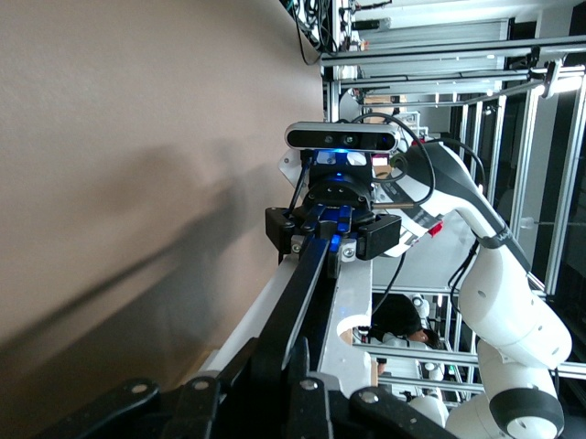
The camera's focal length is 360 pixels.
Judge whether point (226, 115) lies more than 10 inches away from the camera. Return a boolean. True
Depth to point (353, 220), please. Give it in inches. 11.5 inches
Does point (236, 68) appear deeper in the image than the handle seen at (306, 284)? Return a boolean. True
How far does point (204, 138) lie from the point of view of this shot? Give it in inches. 17.0 inches
